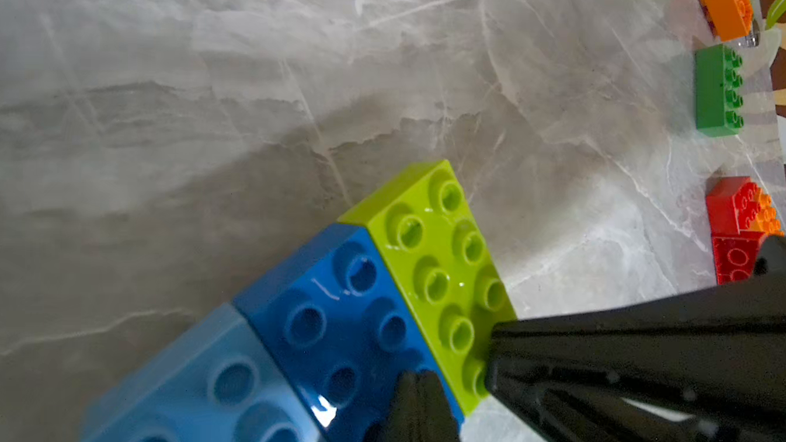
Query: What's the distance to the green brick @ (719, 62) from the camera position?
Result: 317 millimetres
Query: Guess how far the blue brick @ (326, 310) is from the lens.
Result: 91 millimetres
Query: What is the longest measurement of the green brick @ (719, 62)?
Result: 69 millimetres
